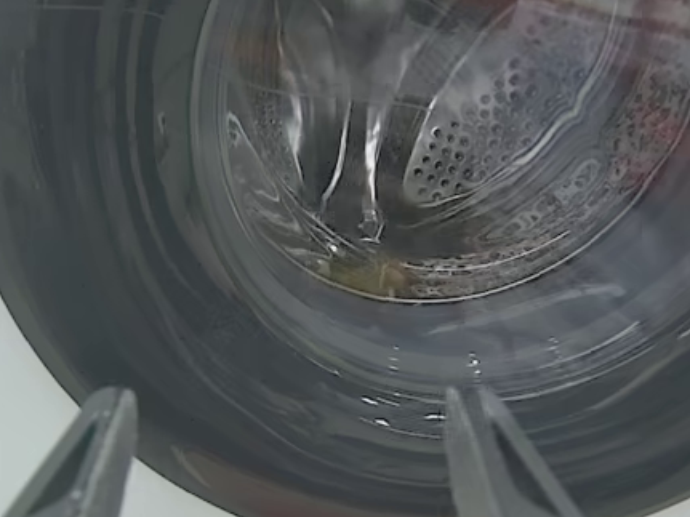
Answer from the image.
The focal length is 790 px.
which nearer point (356, 373) vs point (143, 319) - Point (143, 319).
point (585, 261) depth from viewpoint - 0.474 meters.
estimated depth of point (228, 389) - 0.410 meters.
point (514, 82) / point (212, 223) distance - 0.173 meters.
3D distance between point (585, 261) and point (143, 319) - 0.258 meters.
point (212, 223) camera distance - 0.398 meters.
point (356, 373) to point (228, 389) straight line - 0.075 meters.
lens-to-point (423, 285) distance - 0.466 meters.
